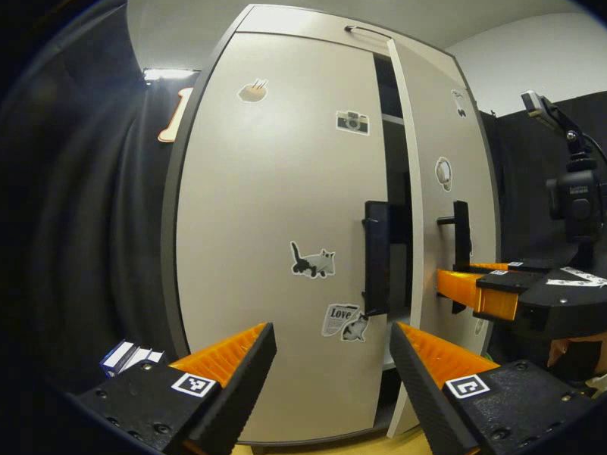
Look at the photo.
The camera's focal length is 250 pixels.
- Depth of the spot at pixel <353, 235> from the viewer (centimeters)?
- Somewhere near 28.2 centimeters.
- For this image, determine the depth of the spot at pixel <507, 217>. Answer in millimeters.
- Roughly 905 millimeters.
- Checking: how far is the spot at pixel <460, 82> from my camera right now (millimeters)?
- Approximately 365 millimeters.
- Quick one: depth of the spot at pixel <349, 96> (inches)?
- Roughly 11.7 inches from the viewpoint.
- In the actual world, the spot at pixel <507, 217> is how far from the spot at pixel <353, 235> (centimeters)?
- Just about 114.8 centimeters.
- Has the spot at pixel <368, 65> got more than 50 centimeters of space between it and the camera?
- No
